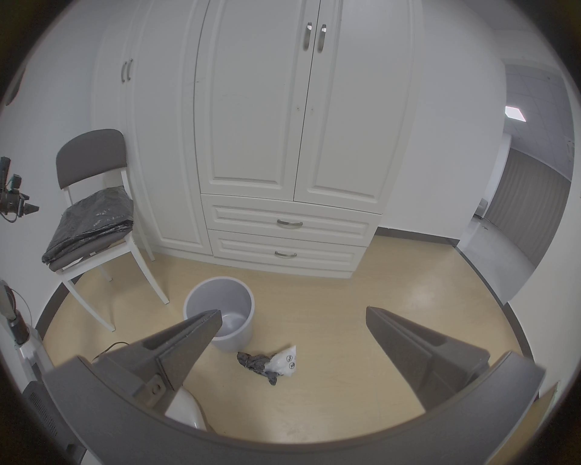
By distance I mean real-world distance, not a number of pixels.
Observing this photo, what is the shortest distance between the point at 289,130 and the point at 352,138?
0.219 meters

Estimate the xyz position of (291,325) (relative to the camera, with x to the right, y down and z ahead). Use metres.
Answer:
(0.006, 0.409, 0.638)

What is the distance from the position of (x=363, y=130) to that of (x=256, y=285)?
83.6cm

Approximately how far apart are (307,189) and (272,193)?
138 millimetres

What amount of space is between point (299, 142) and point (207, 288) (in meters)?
0.607

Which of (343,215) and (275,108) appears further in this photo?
(343,215)

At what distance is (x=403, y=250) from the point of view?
1200 mm

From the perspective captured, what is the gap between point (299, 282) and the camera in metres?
0.843

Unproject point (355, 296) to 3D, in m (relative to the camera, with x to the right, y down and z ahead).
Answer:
(0.360, 0.348, 0.796)

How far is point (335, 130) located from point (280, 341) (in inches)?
32.39

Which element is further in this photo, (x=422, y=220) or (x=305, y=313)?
(x=422, y=220)

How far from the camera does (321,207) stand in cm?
62.4

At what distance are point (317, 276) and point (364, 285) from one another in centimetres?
30.0

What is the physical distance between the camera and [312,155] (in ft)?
1.685

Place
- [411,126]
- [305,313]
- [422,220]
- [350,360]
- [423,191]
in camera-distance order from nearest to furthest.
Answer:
[411,126] → [350,360] → [305,313] → [423,191] → [422,220]

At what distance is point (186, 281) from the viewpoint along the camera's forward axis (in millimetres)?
741

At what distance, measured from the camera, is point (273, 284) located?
0.815 metres

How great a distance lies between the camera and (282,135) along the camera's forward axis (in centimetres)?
47.9

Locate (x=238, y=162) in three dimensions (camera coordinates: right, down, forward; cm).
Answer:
(-19.4, -26.3, 53.5)

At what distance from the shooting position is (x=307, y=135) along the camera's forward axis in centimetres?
47.5

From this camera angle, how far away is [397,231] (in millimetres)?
1298

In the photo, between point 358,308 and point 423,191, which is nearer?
point 358,308

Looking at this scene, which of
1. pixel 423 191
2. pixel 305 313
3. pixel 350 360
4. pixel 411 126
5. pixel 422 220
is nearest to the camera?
pixel 411 126
